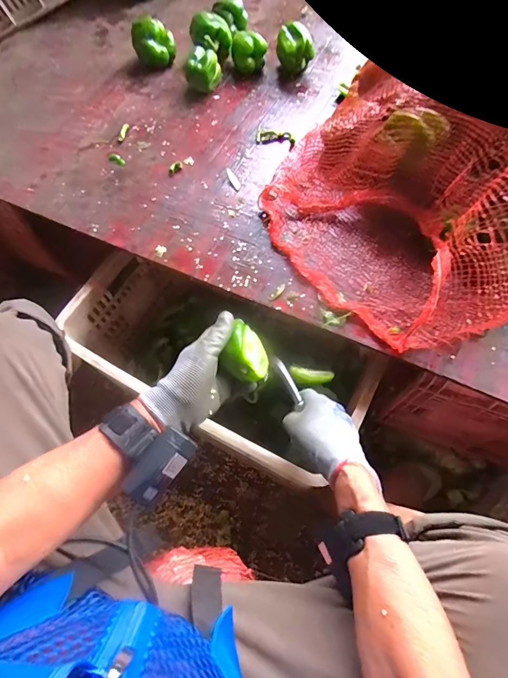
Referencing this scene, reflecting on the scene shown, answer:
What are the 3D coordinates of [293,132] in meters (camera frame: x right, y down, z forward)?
(0.074, -0.384, 0.701)

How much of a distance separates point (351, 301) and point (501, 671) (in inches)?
16.12

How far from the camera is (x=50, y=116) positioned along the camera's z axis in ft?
2.451

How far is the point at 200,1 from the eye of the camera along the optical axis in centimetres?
95.9

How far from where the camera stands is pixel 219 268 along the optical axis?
58.3 cm

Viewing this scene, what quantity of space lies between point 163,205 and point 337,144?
0.302m

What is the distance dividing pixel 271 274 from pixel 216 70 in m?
0.481

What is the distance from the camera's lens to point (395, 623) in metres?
0.291

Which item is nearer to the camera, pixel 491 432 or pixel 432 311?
pixel 432 311

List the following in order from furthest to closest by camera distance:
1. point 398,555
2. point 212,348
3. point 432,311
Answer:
point 432,311 → point 212,348 → point 398,555

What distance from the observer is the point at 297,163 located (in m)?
0.625

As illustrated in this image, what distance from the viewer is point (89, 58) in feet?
2.742

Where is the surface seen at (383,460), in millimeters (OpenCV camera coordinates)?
(244, 229, 710)

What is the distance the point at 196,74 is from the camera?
28.87 inches

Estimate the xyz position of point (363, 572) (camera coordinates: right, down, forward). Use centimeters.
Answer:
(9.4, 20.1, 32.3)

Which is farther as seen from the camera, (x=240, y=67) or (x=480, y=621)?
(x=240, y=67)

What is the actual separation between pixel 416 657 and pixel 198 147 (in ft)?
2.517

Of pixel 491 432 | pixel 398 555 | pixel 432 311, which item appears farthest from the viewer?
pixel 491 432

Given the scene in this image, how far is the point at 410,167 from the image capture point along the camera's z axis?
53.0cm

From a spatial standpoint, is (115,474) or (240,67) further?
(240,67)

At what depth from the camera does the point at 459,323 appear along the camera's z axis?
470 mm

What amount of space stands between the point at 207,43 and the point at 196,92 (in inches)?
4.24

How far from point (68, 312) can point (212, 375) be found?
0.371 m
